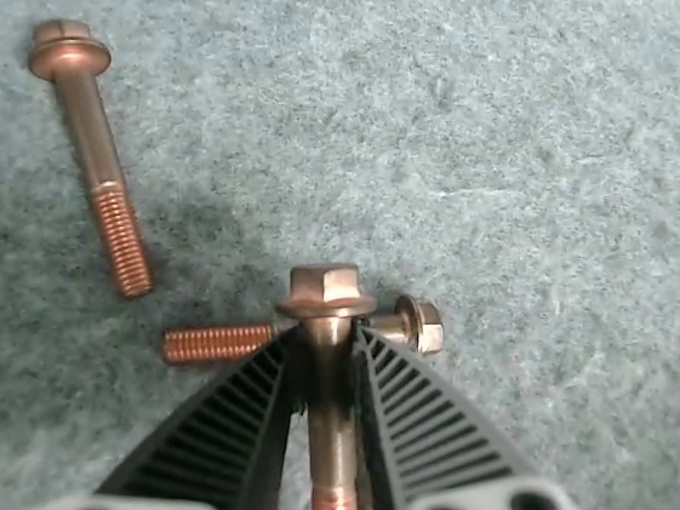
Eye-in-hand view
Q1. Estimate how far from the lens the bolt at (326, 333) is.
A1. About 0.116 m

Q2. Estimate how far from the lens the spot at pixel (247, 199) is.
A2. About 0.161 m

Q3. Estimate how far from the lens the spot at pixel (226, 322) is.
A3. About 0.149 m

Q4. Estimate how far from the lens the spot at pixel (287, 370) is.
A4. About 0.111 m

